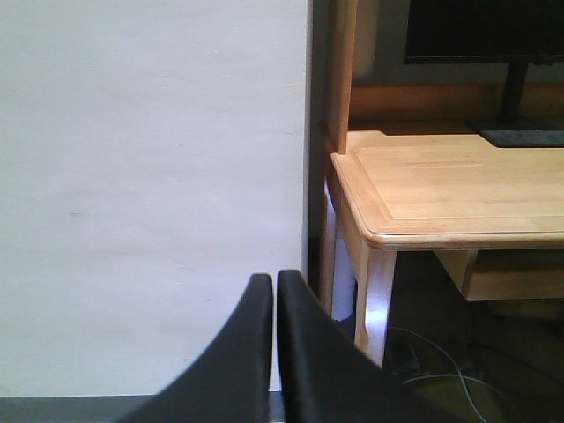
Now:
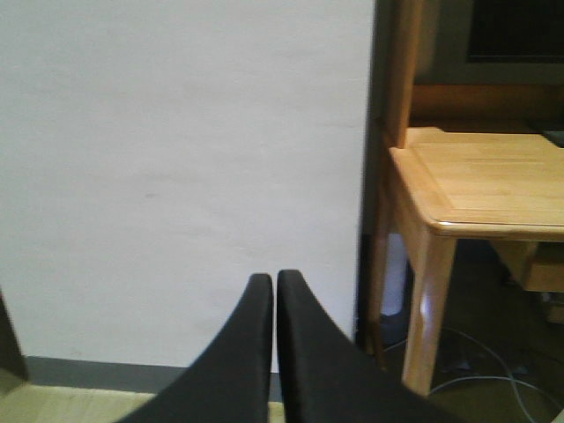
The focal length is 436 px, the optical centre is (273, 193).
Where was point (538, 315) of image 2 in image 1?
[484, 309]
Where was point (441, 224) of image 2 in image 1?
[379, 237]
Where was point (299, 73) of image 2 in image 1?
[232, 77]
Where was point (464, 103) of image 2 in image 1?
[405, 105]
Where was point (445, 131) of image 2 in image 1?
[386, 134]
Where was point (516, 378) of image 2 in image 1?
[464, 374]
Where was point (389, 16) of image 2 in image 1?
[326, 16]
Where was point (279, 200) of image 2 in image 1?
[219, 211]
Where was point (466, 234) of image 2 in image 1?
[405, 247]
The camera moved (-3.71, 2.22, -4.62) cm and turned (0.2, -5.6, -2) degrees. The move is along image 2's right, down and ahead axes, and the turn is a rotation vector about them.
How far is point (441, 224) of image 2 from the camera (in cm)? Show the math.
In image 1: (379, 237)
Lens distortion: small
Corrected for the turn = (379, 237) rotated by (-0.2, 5.6, 2) degrees = (424, 244)
Disparity in y = 244 − 224 = 20 px
Pixels from centre = 244 − 193 = 51 px
Depth = (focal length × move down − pixels from centre × move ahead) / disparity = (436 × 2.22 − 51 × (-4.62)) / 20 = (967.92 − (-235.62)) / 20 = 1203.54 / 20 = 60.2 cm
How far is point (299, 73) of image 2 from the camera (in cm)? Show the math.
In image 1: (232, 77)
Lens distortion: small
Corrected for the turn = (232, 77) rotated by (-0.2, 5.6, 2) degrees = (279, 78)
Disparity in x = 279 − 299 = -20 px
Pixels from centre = 279 − 273 = 6 px
Depth = (focal length × move right − pixels from centre × move ahead) / disparity = (436 × (-3.71) − 6 × (-4.62)) / (-20) = (-1617.56 − (-27.72)) / (-20) = -1589.84 / (-20) = 79.5 cm
